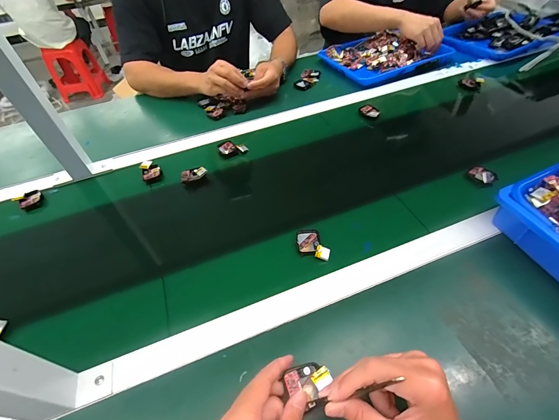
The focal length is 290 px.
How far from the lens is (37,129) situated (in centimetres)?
51.7

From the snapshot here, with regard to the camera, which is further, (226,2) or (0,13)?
(0,13)

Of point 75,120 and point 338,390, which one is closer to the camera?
point 338,390

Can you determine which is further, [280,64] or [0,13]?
[0,13]

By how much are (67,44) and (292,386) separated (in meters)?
2.740

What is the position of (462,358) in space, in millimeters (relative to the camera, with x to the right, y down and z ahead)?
(215, 174, 343)

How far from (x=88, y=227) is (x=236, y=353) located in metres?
0.522

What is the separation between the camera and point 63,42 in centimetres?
208.9

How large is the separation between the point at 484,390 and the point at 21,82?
76.7cm

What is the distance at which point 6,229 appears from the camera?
55.9 cm

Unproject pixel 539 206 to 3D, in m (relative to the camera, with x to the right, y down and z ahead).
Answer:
(0.368, -0.004, 0.414)

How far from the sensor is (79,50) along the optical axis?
7.191 ft

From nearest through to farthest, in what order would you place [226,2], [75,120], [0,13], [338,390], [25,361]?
[338,390], [25,361], [75,120], [226,2], [0,13]

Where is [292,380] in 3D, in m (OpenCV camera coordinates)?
(0.013, 0.176, 0.303)

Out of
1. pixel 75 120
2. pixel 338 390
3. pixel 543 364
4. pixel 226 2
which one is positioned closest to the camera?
pixel 338 390

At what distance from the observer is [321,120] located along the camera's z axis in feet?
2.339

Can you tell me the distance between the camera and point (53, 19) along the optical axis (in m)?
1.976

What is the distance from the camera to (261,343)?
0.373 m

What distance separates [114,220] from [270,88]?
0.503 meters

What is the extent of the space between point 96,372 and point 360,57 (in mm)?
943

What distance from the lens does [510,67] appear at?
1016 millimetres

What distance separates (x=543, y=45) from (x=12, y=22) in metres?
2.878

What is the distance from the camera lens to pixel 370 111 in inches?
26.89
